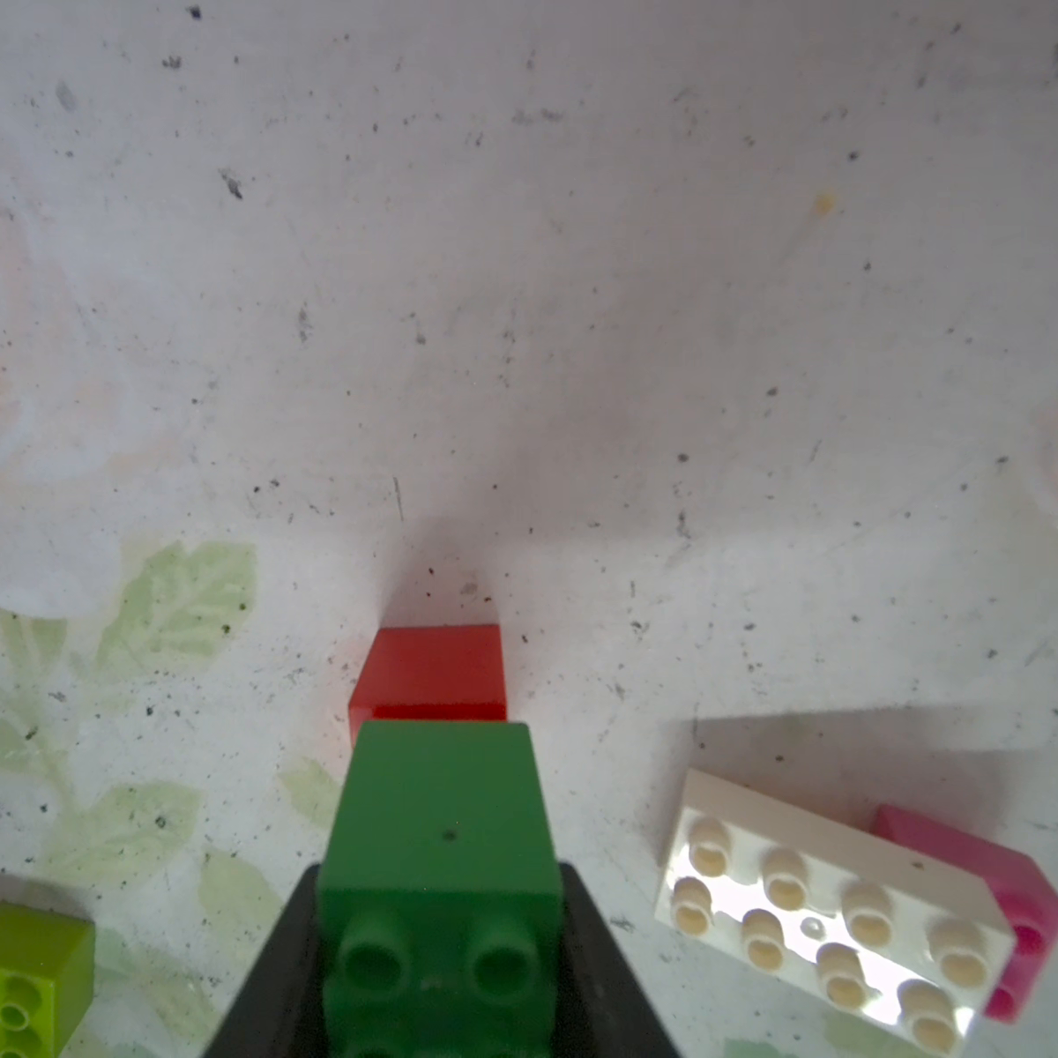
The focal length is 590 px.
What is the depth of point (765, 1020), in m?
0.178
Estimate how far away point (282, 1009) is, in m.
0.066
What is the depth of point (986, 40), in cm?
11.7
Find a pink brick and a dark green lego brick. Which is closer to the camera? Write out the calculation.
Pink brick: pixel (1035, 912), depth ≈ 13.1 cm
Dark green lego brick: pixel (442, 879), depth ≈ 7.8 cm
Compare the depths: 7.8 < 13.1
Closer: dark green lego brick
